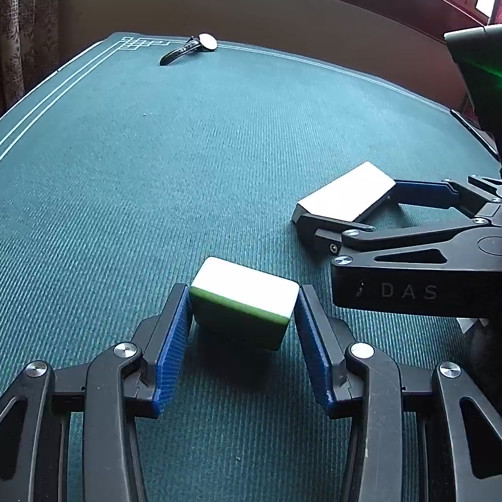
[request] Looking at this photo, what's the depth of the white block? [mm] Number only.
[reply] 190
[request] Looking at this photo, what's the depth of the green table cloth? [mm] Number only.
[reply] 178
[request] Looking at this photo, what's the depth of the mahjong tile? [mm] Number only.
[reply] 102
[request] Looking at this photo, what's the depth of the wristwatch? [mm] Number only.
[reply] 376
[request] gripper aperture needed for the mahjong tile? [mm] Number only.
[reply] 37
[request] Taking depth into account, what's the distance between the mahjong tile near (244, 302) and the white block near (346, 192)? [mm] Number only.
[reply] 118
